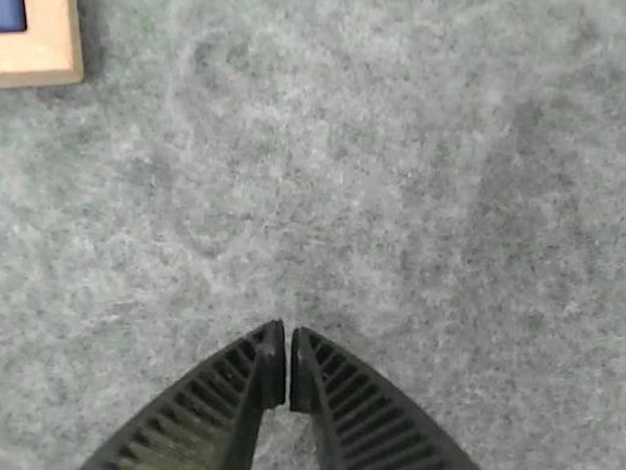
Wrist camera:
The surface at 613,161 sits 16 centimeters from the camera.
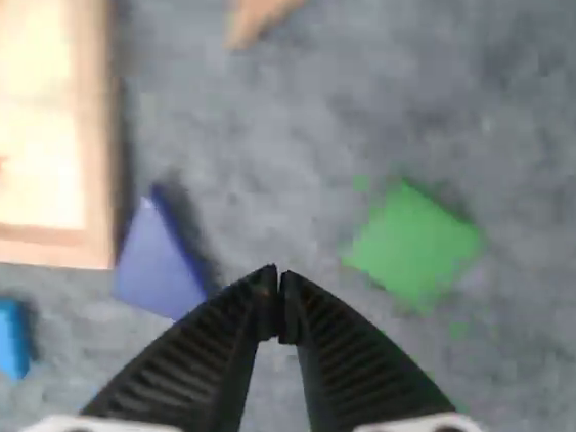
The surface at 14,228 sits 17 centimeters from the camera.
